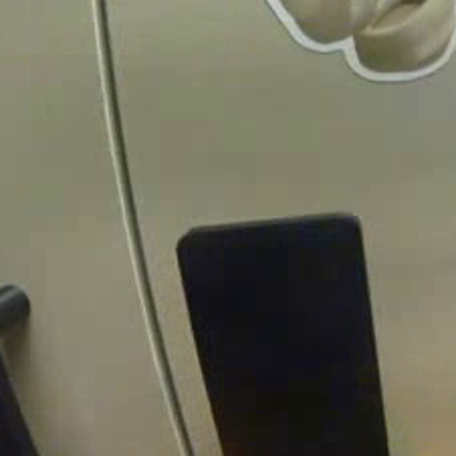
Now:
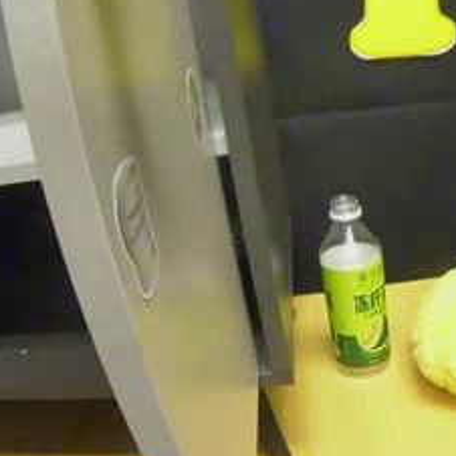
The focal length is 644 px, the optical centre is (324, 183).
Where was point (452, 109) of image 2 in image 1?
out of view
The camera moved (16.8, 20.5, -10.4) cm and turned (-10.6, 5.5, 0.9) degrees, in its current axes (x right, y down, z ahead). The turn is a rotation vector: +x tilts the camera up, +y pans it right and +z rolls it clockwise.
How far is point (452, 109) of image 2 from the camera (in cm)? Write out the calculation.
Match in image 1: out of view, so can't triangulate
Estimated depth ≈ 88.6 cm
